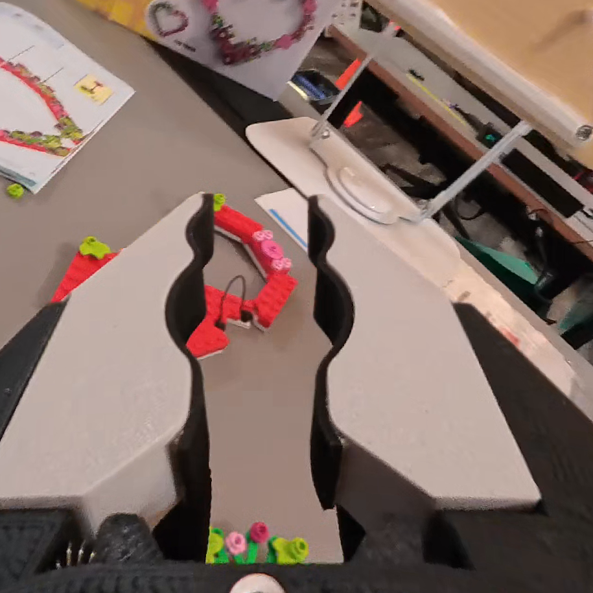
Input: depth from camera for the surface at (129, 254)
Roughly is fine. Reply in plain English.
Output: The surface at (129, 254) has a depth from the camera of 106 millimetres.
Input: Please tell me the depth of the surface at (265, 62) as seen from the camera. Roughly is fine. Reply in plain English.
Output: From the viewpoint of this photo, the surface at (265, 62) is 519 millimetres away.
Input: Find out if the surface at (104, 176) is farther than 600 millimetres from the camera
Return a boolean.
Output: false
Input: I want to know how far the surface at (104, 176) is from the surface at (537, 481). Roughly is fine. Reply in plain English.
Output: Going straight from the surface at (104, 176) to the surface at (537, 481) covers 303 millimetres.
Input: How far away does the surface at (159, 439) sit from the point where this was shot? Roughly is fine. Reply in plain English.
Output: From the lens, the surface at (159, 439) is about 71 millimetres away.
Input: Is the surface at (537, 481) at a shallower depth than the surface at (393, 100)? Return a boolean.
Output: true
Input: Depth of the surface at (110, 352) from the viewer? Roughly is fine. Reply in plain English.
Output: The scene depth at the surface at (110, 352) is 84 millimetres.
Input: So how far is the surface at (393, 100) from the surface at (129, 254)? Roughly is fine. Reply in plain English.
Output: The actual distance between the surface at (393, 100) and the surface at (129, 254) is close to 1780 millimetres.
